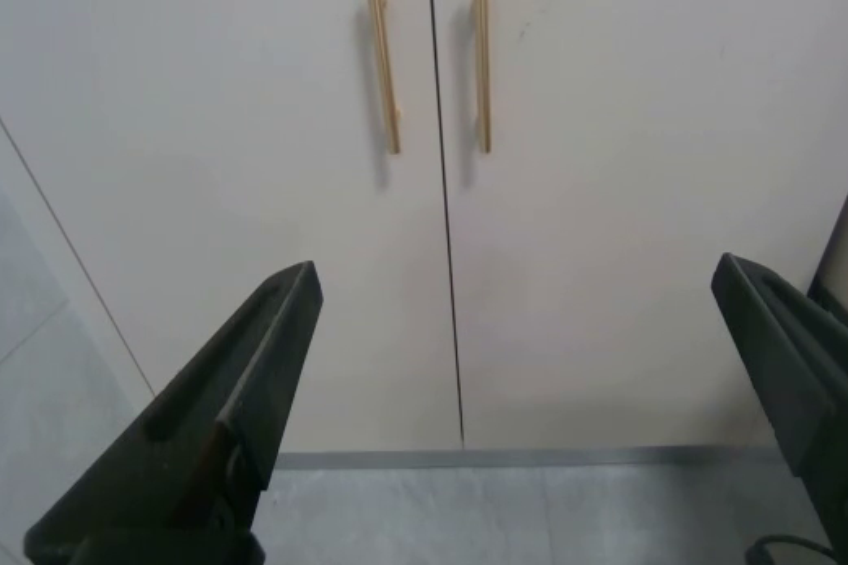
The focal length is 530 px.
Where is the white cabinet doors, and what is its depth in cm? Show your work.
Location: (614, 212)
Edges: (450, 223), (834, 223)
Apparent size = 834 - 450 = 384 px
Actual size ~ 40.5 cm
Depth = focal length * actual size / apparent size = 530 * 40.5 / 384 = 55.9 cm
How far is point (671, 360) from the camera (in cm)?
67.4
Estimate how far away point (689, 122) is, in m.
0.489
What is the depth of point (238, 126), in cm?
48.1
